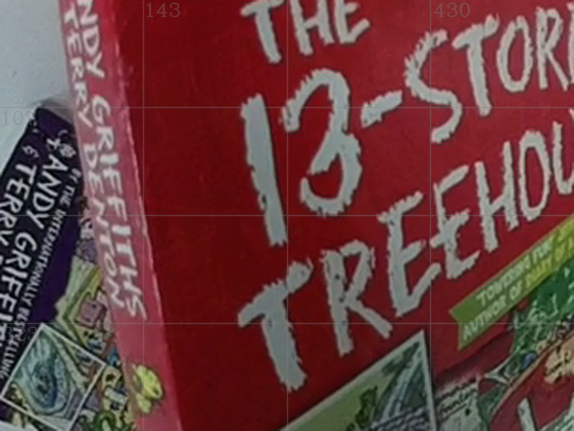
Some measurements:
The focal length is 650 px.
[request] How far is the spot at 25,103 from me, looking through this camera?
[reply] Estimated at 0.277m.
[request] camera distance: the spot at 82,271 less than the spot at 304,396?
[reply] No
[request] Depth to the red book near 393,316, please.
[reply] The depth is 0.091m.
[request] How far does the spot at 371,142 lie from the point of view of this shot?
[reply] Maybe 0.085m.
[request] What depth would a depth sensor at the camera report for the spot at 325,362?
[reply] It's about 0.083m away.
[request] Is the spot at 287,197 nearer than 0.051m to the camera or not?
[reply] No
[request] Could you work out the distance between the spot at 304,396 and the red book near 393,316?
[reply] Around 0.018m.
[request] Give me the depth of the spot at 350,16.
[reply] Depth: 0.081m.
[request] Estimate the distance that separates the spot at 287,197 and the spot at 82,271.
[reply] About 0.221m apart.
